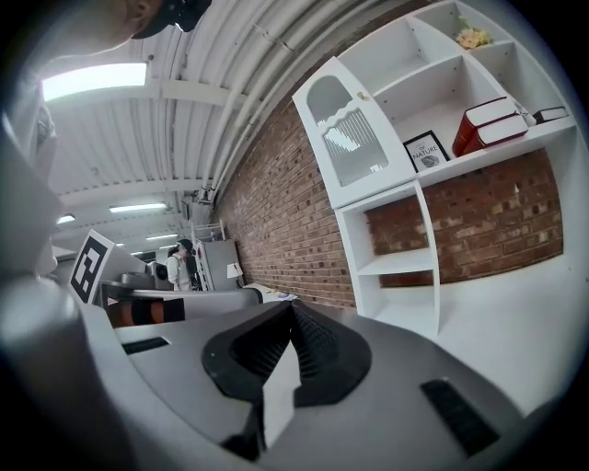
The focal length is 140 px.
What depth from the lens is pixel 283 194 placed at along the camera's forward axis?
1.221 metres

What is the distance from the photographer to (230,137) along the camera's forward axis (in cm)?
135.7

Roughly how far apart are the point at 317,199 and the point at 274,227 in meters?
0.598

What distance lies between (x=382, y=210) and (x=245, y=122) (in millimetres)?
1622

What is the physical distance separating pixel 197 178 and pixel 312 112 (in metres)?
2.966

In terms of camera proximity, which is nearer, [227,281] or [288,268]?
[288,268]

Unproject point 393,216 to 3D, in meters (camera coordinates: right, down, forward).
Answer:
(0.498, -0.082, 0.606)

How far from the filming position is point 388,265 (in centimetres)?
43.8

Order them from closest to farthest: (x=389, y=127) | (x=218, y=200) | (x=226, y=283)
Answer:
(x=389, y=127), (x=226, y=283), (x=218, y=200)

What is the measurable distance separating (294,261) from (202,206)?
10.099 ft

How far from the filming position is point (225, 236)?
9.426 feet

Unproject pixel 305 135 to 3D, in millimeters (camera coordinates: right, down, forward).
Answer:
(88, -755, 948)

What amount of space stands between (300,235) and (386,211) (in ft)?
2.215

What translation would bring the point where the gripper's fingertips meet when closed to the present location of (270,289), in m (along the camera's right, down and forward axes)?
(-0.278, 0.630, 1.493)

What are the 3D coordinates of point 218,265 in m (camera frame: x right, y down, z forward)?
(-1.171, 0.507, 1.987)

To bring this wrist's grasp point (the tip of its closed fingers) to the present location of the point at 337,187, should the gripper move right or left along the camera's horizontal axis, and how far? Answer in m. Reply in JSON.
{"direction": "right", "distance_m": 0.168}

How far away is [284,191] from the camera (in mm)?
1210

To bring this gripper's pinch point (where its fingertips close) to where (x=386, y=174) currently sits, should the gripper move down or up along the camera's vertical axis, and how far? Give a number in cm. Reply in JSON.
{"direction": "up", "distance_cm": 22.8}

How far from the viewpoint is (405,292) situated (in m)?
0.522

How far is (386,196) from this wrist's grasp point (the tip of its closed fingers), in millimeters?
440

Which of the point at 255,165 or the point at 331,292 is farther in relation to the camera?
the point at 255,165

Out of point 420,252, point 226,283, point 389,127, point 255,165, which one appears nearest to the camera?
point 389,127

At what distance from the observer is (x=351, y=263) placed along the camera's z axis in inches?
19.61

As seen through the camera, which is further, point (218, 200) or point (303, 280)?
point (218, 200)

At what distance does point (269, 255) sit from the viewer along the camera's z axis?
1567 millimetres

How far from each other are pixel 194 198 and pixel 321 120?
3511 mm

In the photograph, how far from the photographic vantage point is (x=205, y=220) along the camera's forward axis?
12.557ft
